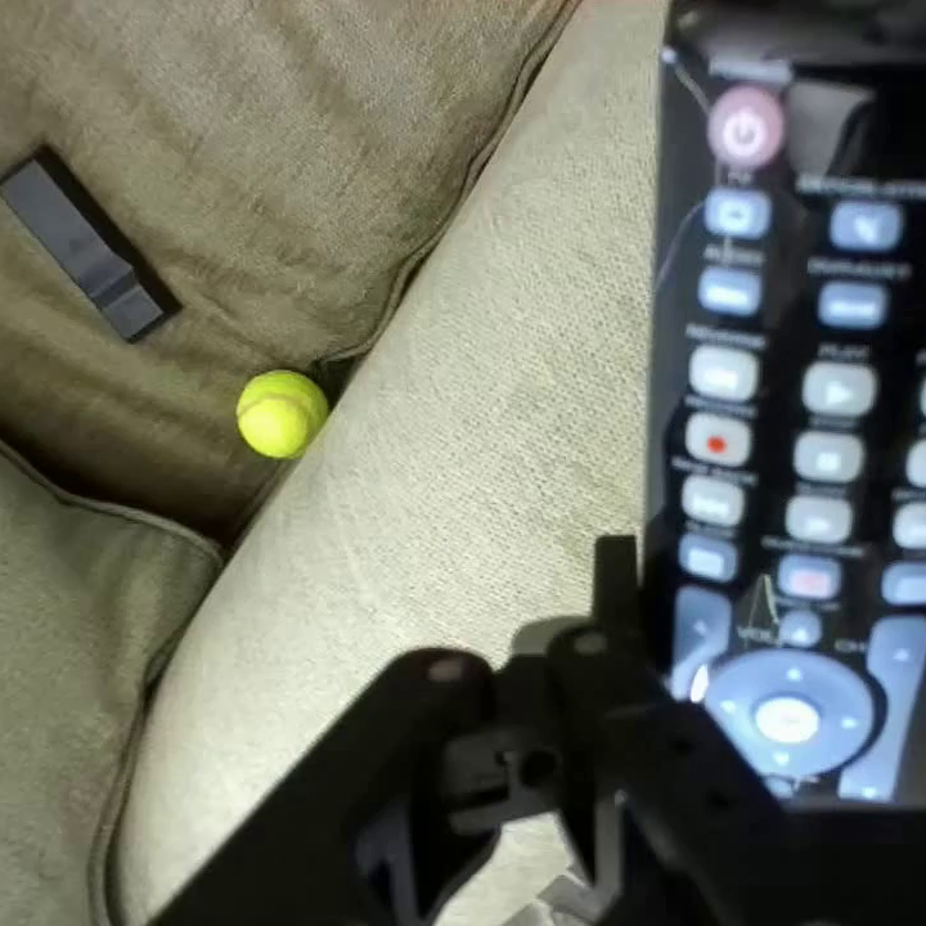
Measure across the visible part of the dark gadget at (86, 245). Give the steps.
Actual size ≈ 4.8 cm
Endpoints: (61, 267), (113, 223)
Size in the image = √((113 − 61)² + (267 − 223)²) = 68 px
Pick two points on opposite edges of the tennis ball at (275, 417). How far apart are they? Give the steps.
Actual size ≈ 6.6 cm
Endpoints: (253, 449), (305, 375)
Size in the image = √((305 − 253)² + (449 − 375)²) = 90 px
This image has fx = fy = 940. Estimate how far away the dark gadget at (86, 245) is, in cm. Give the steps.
Depth = focal length × actual size ÷ size in the image = 940 × 4.8 ÷ 68 = 66.4 cm
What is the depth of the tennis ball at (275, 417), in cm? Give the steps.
Depth = focal length × actual size ÷ size in the image = 940 × 6.6 ÷ 90 = 68.9 cm
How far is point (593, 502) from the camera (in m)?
0.422
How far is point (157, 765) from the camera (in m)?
0.593
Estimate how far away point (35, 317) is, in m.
0.676
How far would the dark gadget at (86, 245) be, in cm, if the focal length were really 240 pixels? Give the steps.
Depth = focal length × actual size ÷ size in the image = 240 × 4.8 ÷ 68 = 16.9 cm
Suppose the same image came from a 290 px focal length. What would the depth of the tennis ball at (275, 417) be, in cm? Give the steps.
Depth = focal length × actual size ÷ size in the image = 290 × 6.6 ÷ 90 = 21.3 cm
